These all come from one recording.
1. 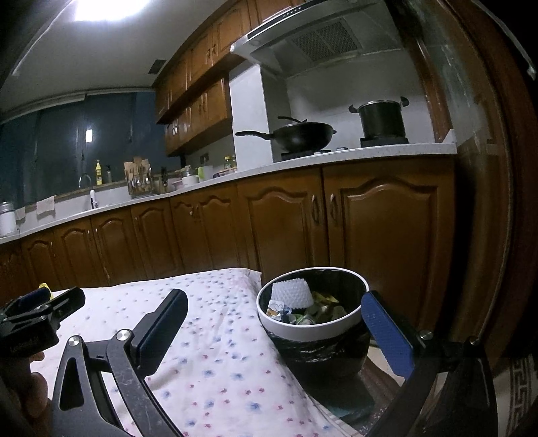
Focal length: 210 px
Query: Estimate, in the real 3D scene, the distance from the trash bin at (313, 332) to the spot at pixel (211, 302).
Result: About 8.8 in.
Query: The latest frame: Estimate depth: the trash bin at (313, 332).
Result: About 10.1 in.
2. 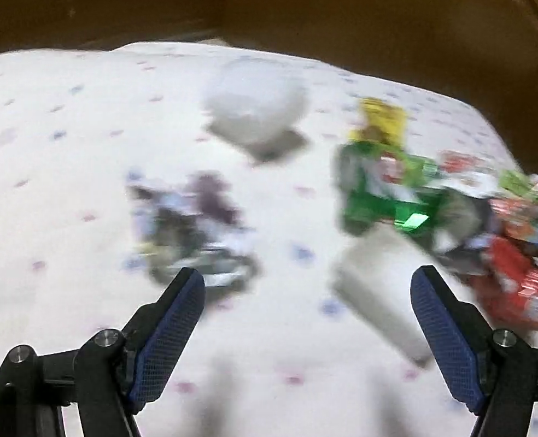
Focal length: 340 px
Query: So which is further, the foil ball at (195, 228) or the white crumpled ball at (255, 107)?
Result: The white crumpled ball.
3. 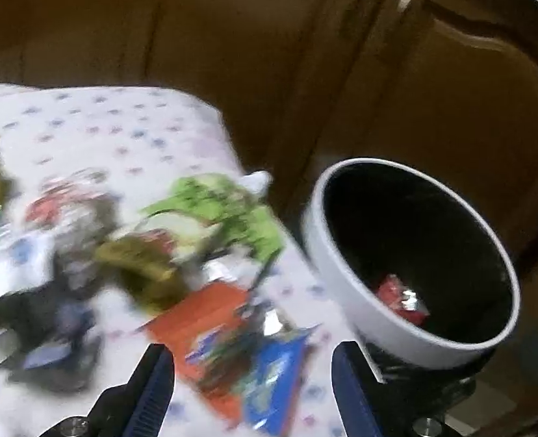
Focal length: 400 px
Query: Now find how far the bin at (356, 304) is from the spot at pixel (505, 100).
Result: About 19.7 in.
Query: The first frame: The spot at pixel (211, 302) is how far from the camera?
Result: About 15.3 in.
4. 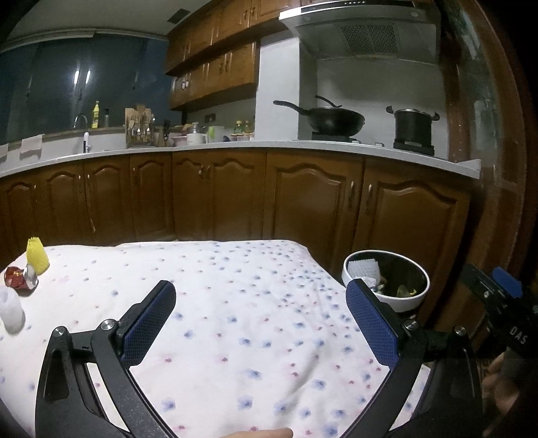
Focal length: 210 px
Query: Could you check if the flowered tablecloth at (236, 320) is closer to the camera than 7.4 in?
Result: No.
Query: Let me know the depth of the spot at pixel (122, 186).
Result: About 46.6 in.
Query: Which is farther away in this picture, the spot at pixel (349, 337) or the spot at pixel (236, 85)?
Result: The spot at pixel (236, 85).
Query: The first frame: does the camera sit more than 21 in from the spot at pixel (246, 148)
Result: Yes.
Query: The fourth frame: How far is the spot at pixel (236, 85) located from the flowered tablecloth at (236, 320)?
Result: About 59.0 in.
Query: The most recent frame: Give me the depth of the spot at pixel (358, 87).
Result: About 40.4 in.
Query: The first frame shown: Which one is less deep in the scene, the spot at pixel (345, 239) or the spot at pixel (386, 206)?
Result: The spot at pixel (386, 206).
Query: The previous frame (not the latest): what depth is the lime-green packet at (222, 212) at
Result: About 10.5 in.
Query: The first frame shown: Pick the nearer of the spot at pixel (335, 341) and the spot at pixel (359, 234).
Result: The spot at pixel (335, 341).
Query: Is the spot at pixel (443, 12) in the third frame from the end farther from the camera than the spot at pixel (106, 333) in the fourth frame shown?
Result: Yes.
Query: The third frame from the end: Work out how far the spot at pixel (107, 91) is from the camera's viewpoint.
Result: About 11.7 in.
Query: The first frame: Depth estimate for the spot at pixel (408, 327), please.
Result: About 2.6 in.
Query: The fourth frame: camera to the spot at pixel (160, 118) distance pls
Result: About 64.0 in.
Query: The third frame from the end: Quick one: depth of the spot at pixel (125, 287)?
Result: About 7.2 in.
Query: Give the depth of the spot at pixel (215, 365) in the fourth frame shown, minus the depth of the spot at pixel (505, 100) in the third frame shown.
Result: -13.7 in.
